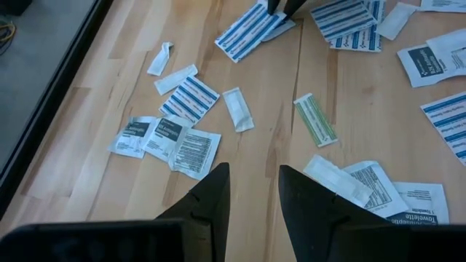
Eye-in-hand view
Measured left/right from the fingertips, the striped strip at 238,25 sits 0.6 centimeters to the left.
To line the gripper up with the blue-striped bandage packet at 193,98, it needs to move 6.4 centimeters to the left.
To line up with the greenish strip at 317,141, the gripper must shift right.
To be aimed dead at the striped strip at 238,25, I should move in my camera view up.
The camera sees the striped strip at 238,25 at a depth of 33.4 centimeters.
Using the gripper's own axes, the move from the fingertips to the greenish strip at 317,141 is 7.4 centimeters to the right, 3.5 centimeters down and 12.7 centimeters forward.
